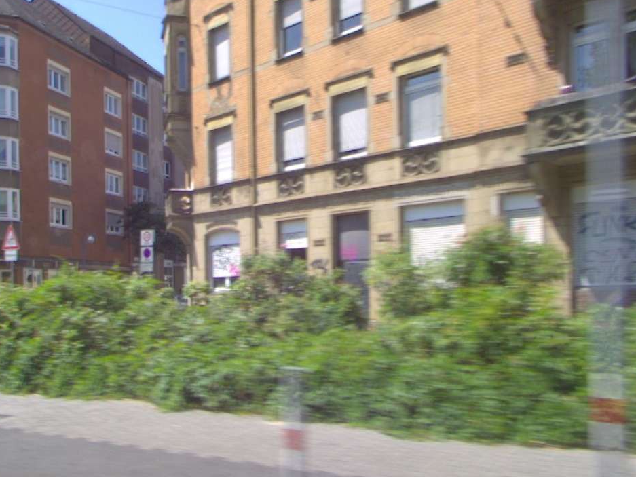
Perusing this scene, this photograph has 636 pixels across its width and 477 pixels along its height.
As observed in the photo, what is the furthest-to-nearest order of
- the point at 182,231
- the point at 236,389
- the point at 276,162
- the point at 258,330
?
the point at 182,231, the point at 276,162, the point at 258,330, the point at 236,389

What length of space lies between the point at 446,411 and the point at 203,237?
1743 cm

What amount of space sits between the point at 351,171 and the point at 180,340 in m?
10.5

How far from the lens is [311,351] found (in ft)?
28.2

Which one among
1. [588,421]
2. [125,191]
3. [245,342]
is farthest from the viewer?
[125,191]

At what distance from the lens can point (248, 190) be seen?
21794 millimetres

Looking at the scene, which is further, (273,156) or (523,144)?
(273,156)

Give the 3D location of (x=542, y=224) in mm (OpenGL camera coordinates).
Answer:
(4915, 263, -15361)

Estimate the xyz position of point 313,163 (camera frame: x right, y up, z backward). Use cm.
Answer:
(-16, 210, -2009)

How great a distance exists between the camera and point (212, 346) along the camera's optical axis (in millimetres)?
8411

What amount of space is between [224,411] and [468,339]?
9.31 feet

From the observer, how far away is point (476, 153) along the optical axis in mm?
16631

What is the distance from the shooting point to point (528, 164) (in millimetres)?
14539

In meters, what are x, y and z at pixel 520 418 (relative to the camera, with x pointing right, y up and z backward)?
(1.84, -1.59, -6.20)

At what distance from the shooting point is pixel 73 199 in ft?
136

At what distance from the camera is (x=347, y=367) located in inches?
283

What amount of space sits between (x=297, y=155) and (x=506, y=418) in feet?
50.2

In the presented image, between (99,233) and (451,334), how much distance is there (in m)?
40.0

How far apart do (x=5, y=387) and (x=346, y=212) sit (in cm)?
1174

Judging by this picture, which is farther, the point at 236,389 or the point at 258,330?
the point at 258,330

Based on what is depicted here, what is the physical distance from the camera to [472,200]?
1662 centimetres

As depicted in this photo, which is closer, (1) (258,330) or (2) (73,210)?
(1) (258,330)

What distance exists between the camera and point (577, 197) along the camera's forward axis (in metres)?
15.0
